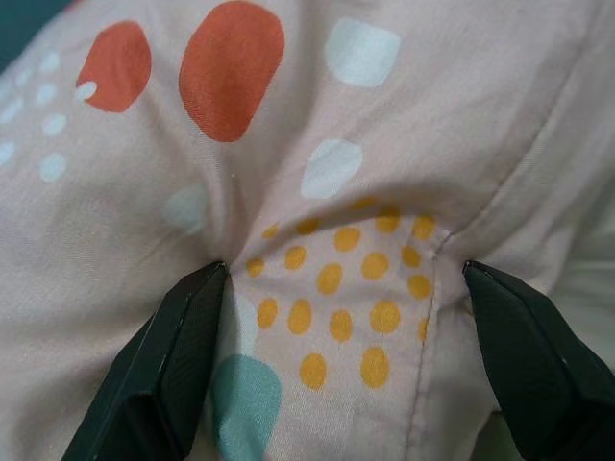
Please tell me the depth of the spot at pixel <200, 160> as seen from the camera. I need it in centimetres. 9.4
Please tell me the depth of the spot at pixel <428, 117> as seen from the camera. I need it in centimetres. 9.4
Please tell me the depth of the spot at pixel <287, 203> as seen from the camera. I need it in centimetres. 10.2
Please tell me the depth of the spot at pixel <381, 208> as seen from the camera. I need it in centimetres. 9.9
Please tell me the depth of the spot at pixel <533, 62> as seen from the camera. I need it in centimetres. 9.2
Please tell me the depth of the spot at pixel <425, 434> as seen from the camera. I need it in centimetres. 8.8
